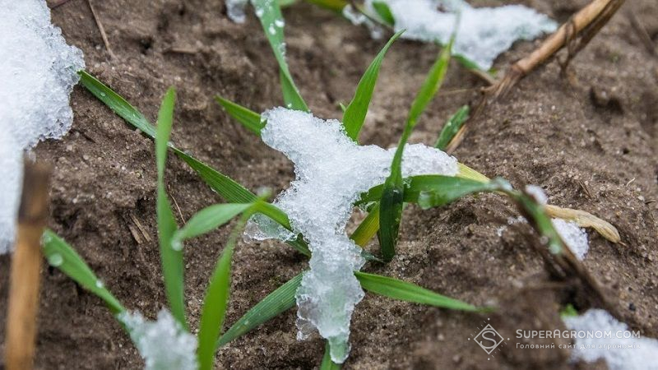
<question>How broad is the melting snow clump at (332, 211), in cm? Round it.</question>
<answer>6</answer>
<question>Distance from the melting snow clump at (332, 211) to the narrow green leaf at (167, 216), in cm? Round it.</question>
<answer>5</answer>
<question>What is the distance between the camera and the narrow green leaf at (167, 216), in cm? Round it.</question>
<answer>22</answer>
